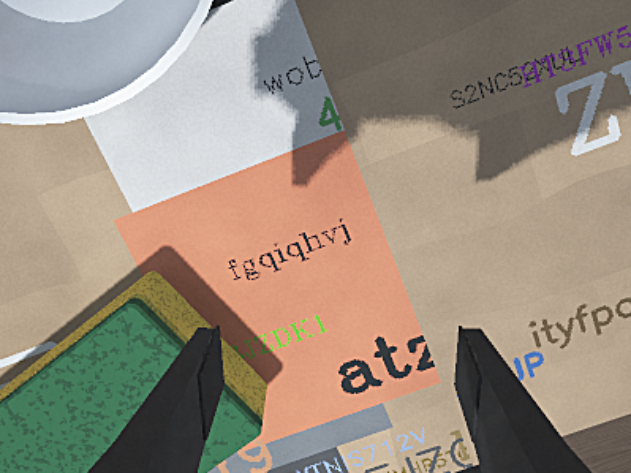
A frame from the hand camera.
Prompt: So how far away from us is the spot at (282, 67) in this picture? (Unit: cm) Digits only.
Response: 18.1

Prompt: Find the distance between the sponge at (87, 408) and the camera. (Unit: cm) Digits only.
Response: 19.3

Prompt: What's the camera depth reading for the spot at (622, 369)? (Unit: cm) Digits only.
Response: 22.3

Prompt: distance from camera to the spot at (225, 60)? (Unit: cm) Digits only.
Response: 18.0

